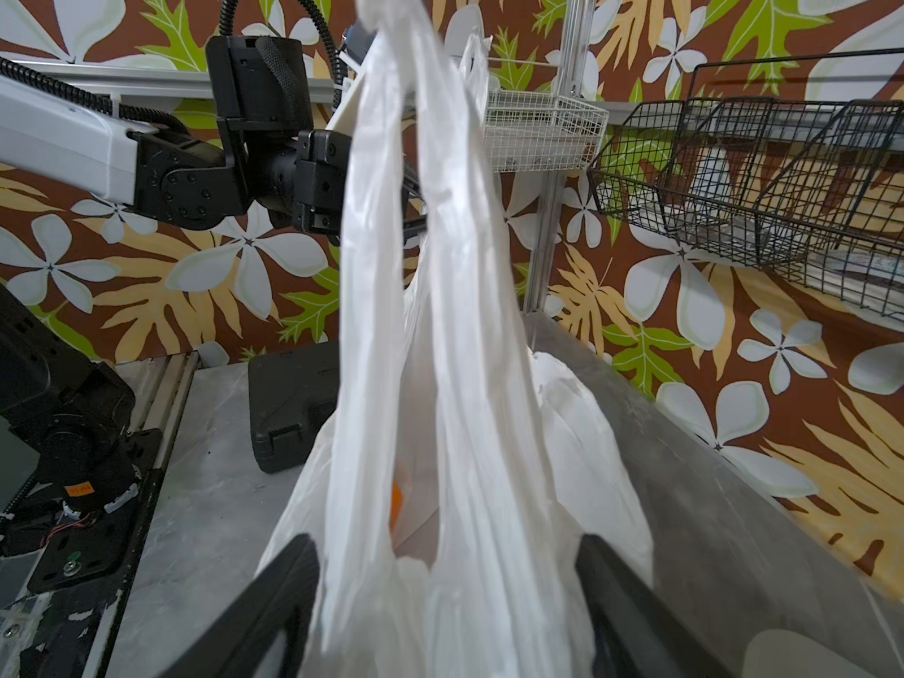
Prompt: What's the hand-relative offset to the bag at [482, 547] in m? A rough figure will do.
Response: Right 0.01 m, then up 0.02 m, then back 0.01 m

